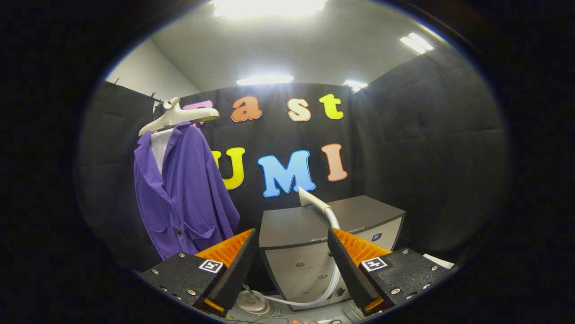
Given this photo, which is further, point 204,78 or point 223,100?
point 204,78

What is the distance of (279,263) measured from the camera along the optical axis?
345 millimetres

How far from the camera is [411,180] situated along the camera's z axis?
65.3 centimetres

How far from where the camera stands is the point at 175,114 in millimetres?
369

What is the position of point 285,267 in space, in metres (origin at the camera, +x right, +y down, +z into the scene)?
(-0.022, 0.345, 0.348)

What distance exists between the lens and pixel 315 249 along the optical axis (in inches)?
13.68

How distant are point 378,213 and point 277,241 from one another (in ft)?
1.23

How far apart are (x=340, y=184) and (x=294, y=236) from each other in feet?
2.35

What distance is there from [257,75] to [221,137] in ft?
9.70

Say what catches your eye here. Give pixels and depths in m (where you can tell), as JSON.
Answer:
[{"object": "grey cabinet", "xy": [355, 214], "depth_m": 0.496}, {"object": "purple jacket", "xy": [183, 197], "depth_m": 0.329}, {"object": "pale hanger", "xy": [177, 117]}]

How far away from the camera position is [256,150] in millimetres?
946

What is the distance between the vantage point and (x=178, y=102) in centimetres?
38.5

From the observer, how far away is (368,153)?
99.7 centimetres

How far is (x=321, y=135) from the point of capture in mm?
1025

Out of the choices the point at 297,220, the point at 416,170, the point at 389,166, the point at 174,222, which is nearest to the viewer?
the point at 174,222

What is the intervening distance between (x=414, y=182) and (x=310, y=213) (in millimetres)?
644

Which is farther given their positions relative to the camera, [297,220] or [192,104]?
[192,104]

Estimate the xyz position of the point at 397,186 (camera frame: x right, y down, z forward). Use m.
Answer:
(0.677, 0.134, 0.763)
